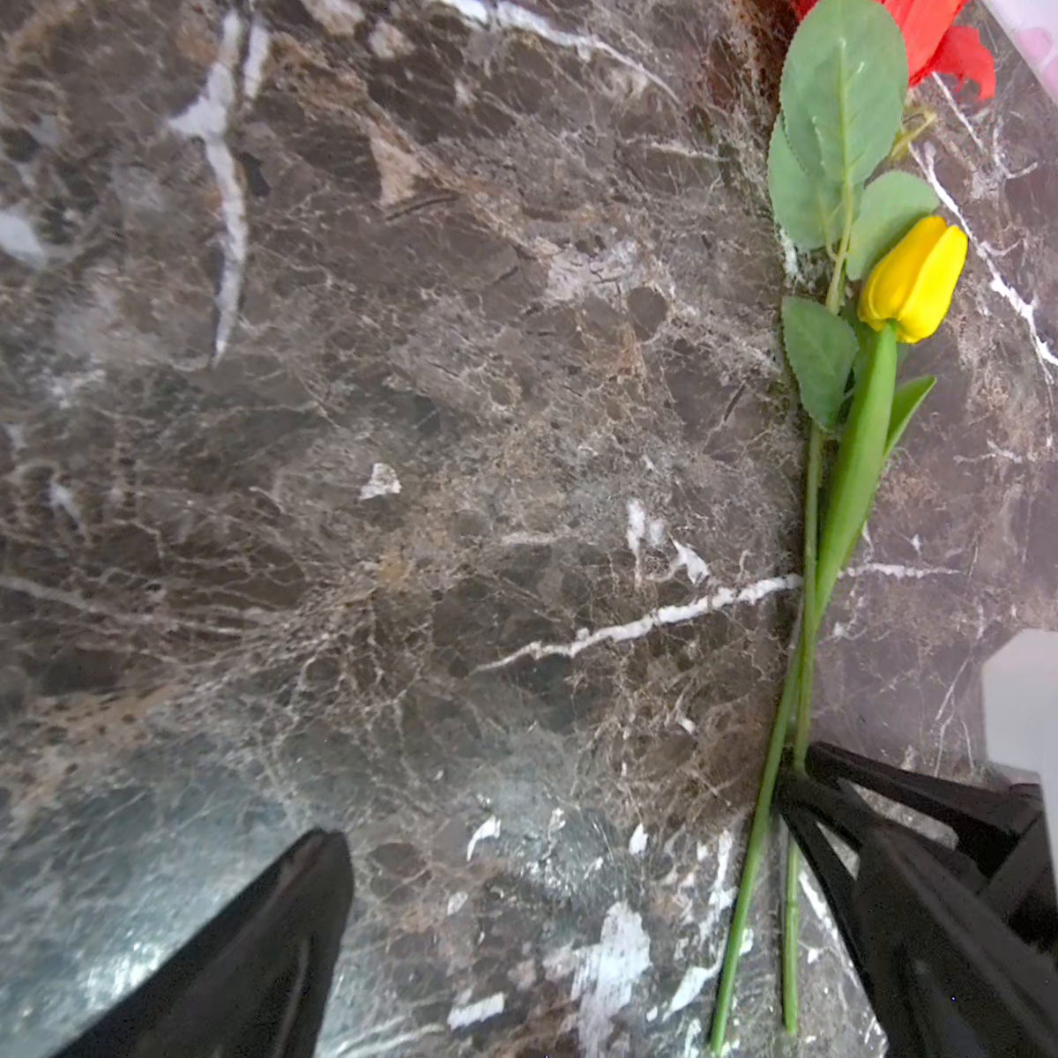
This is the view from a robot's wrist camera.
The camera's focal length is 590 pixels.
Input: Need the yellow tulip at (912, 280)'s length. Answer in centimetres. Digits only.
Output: 4.8
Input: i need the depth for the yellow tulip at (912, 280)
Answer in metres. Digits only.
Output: 0.235
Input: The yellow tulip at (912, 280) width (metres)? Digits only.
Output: 0.033
